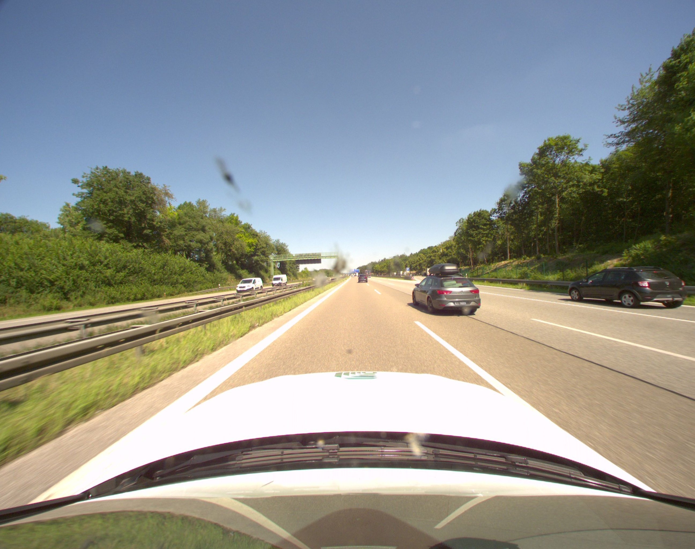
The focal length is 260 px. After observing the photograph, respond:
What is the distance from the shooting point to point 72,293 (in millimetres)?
23733

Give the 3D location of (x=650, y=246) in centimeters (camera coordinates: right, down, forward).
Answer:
(2157, -190, 1879)

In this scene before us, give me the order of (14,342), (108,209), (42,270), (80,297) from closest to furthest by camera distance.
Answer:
(14,342)
(42,270)
(80,297)
(108,209)

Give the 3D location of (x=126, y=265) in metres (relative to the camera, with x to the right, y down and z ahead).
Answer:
(-26.55, -0.85, 30.59)

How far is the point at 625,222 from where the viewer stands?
37.2 m

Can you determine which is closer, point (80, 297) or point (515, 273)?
point (80, 297)

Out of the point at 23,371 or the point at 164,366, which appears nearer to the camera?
the point at 23,371

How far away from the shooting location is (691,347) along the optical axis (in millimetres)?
5101

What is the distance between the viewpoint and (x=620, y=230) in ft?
141

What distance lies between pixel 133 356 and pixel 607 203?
56716 mm

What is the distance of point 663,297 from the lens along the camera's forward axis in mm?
9136

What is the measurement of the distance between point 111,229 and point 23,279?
49.8 ft

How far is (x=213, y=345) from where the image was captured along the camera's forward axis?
5.42 metres

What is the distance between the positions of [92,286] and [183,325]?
30099 mm

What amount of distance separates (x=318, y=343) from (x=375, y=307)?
7.00 meters

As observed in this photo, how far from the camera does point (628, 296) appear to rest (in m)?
10.3

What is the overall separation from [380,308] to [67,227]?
78303 mm

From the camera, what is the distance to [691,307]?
952cm

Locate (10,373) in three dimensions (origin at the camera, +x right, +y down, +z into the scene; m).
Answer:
(-3.54, 1.03, 2.69)

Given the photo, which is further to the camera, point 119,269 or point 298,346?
point 119,269

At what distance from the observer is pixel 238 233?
64523 mm

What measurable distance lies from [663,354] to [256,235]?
241 feet

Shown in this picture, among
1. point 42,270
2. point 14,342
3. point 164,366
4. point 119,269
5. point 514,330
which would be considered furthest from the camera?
point 119,269
